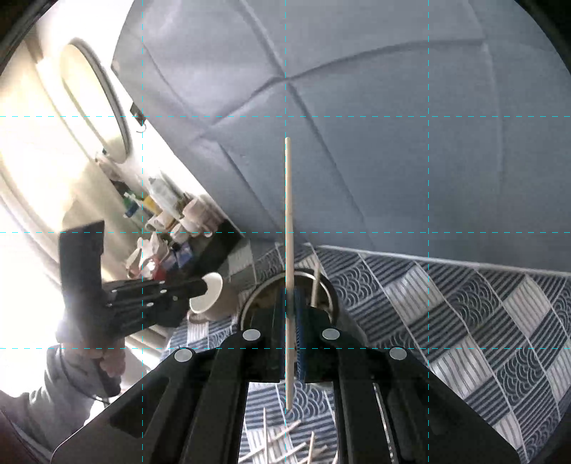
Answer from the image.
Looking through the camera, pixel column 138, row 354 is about 823 millimetres away.
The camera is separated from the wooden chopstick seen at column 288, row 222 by 139 millimetres.
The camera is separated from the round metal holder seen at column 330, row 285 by 195 millimetres.
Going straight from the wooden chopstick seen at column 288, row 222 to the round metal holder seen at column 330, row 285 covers 88 millimetres.
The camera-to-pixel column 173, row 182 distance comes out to 596 millimetres.
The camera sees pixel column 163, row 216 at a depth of 715 millimetres.
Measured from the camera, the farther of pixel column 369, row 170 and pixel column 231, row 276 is pixel column 231, row 276.
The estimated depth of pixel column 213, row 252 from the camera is 580 millimetres.
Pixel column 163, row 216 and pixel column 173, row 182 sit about 184 millimetres from each other.
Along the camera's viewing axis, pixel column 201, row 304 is 432 millimetres out.
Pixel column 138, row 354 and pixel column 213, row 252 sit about 823 millimetres from each other.
